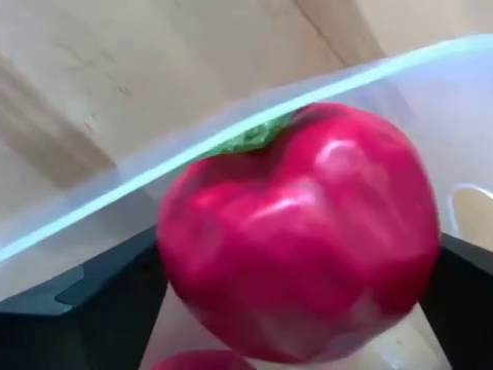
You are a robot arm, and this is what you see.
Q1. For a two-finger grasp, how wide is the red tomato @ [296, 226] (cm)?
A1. Just about 6.8 cm.

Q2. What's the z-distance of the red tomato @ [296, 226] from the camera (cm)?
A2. That's 6.9 cm.

